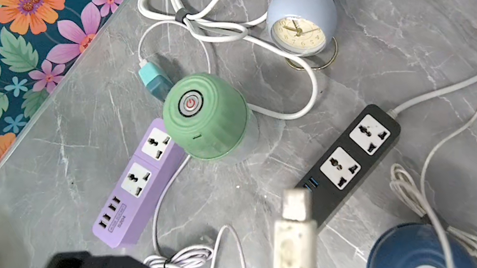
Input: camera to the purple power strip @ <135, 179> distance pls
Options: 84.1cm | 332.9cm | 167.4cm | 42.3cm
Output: 42.3cm
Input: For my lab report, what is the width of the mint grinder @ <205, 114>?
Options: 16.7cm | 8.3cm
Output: 8.3cm
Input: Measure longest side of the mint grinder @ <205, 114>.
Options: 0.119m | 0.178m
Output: 0.119m
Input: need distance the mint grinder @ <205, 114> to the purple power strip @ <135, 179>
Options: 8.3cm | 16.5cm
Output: 16.5cm
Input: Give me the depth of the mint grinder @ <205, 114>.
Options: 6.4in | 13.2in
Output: 13.2in
